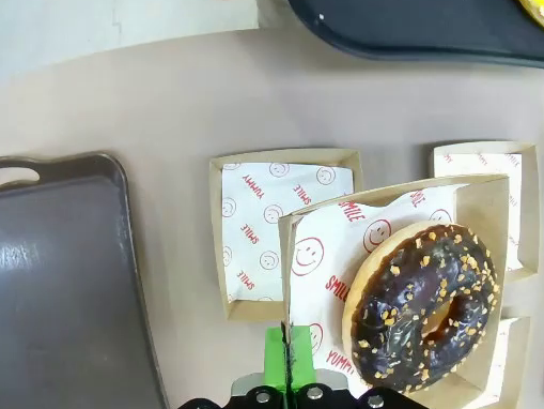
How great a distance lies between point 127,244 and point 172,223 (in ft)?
0.16

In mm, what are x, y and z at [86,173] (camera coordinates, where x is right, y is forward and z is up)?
(-176, 338, 31)

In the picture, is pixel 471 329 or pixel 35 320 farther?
pixel 35 320

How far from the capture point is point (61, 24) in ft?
1.11

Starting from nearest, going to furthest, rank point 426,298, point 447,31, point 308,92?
point 426,298 < point 447,31 < point 308,92

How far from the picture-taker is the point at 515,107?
37.7 centimetres

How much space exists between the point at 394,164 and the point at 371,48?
0.12 metres

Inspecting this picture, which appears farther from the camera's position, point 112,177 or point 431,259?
point 112,177

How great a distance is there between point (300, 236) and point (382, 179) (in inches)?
9.58

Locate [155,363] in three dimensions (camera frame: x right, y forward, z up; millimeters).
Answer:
(-120, 358, -158)

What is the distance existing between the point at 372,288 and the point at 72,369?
1.169 feet

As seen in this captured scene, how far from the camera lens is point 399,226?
0.17 metres

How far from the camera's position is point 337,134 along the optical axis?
1.193 ft

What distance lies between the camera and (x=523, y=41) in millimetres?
304

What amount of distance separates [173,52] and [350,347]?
0.31m

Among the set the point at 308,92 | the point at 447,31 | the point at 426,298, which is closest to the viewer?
the point at 426,298

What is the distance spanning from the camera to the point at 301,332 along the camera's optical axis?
13.5 cm

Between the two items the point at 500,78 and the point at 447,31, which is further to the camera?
the point at 500,78

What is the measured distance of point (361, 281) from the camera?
158mm

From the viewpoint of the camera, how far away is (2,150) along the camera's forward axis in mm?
338

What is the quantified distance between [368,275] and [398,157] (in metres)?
0.24

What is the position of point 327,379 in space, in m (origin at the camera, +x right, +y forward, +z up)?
(0.017, 0.112, -0.054)

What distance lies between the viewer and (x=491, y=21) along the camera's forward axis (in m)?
0.30
